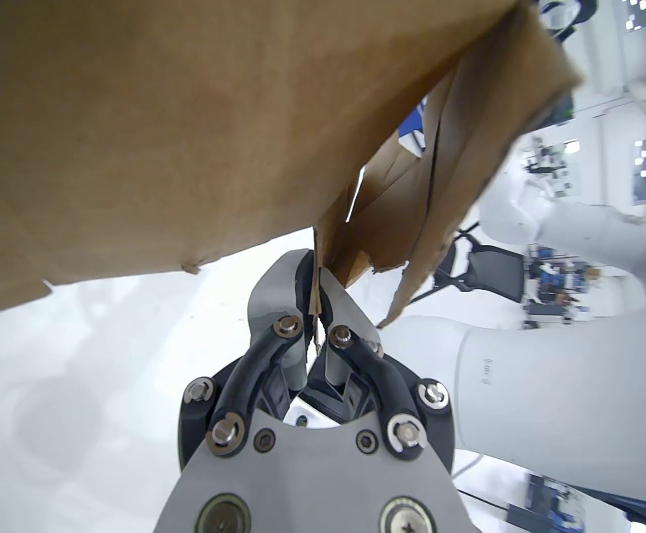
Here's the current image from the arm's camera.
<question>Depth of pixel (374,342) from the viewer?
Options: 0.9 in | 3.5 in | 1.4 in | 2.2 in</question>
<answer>3.5 in</answer>
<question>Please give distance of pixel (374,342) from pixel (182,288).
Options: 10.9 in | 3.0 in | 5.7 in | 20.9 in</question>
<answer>10.9 in</answer>
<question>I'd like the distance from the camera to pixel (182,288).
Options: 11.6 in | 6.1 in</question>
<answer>11.6 in</answer>
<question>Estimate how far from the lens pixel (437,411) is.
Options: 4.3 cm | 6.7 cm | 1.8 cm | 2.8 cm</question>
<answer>6.7 cm</answer>
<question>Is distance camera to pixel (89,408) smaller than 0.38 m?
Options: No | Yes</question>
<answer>Yes</answer>
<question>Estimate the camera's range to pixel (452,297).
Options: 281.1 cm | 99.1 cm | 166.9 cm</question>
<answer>281.1 cm</answer>
